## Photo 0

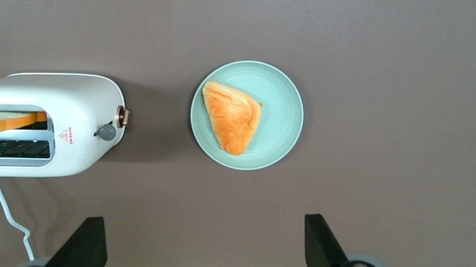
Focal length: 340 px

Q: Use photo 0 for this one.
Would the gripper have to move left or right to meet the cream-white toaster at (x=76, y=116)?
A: Left
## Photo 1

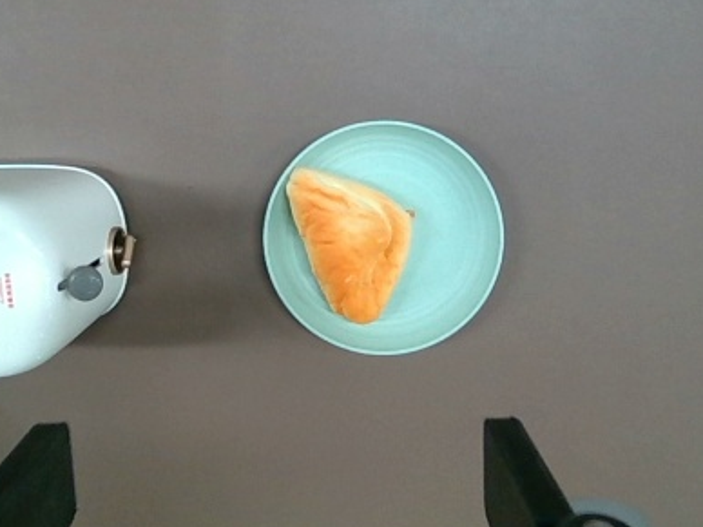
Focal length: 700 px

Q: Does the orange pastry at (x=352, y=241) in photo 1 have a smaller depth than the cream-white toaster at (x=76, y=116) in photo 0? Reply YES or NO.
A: NO
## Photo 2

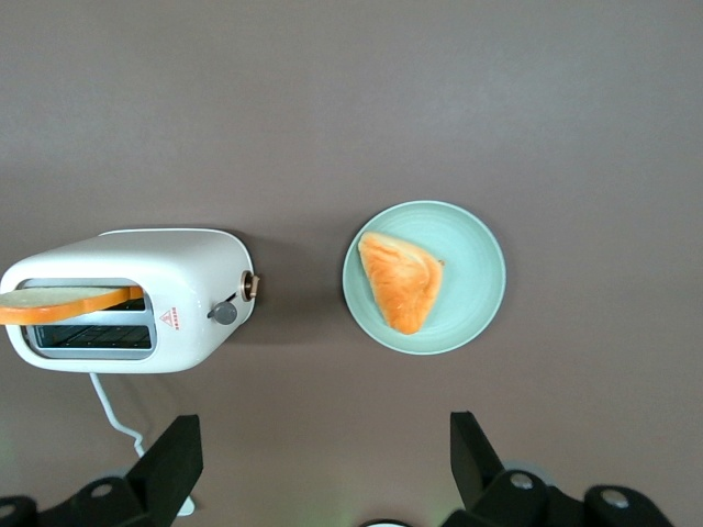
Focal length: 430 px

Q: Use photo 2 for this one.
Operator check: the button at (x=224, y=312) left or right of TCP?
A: Left
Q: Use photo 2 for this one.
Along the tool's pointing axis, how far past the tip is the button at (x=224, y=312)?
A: 26.7cm
